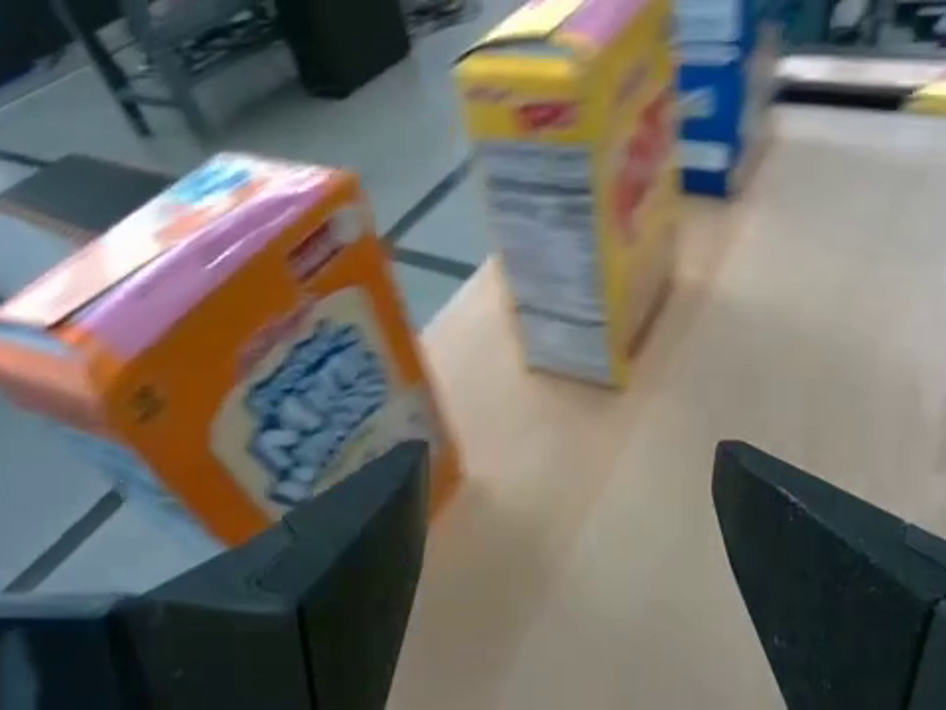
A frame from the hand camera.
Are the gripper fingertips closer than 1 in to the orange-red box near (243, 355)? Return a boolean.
false

